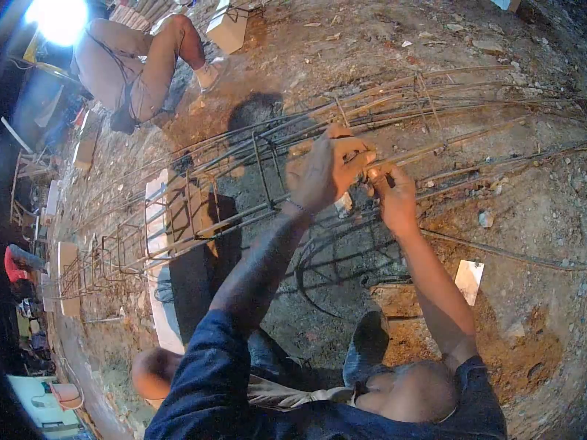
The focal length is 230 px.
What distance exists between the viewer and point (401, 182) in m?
0.308

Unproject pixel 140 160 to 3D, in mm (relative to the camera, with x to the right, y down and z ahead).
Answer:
(-874, -324, 1031)

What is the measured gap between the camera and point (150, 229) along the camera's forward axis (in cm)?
56.6

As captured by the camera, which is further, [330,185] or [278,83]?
[278,83]

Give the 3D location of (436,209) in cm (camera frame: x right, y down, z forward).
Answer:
(37.0, -2.7, 50.4)

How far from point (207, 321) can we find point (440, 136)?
0.750m

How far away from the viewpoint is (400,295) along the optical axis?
50.9 centimetres

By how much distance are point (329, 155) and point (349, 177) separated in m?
0.040

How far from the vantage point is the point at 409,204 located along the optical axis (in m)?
0.303

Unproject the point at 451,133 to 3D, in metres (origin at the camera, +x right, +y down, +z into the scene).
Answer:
(0.490, -0.276, 0.542)

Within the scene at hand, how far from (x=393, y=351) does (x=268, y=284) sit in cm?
44.6

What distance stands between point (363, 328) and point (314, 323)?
5.32 inches

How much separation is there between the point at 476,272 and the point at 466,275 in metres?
0.030

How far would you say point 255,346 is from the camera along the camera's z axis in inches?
22.10

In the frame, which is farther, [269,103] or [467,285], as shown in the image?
[269,103]

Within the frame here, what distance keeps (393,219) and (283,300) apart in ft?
1.293

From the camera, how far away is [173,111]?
0.999 m

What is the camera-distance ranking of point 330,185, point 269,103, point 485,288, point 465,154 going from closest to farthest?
point 330,185
point 485,288
point 465,154
point 269,103

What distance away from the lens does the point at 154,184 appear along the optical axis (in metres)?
0.591

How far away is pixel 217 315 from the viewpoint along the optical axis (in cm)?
26.6

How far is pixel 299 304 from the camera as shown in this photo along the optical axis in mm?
574

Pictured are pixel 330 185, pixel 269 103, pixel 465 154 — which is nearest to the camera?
pixel 330 185
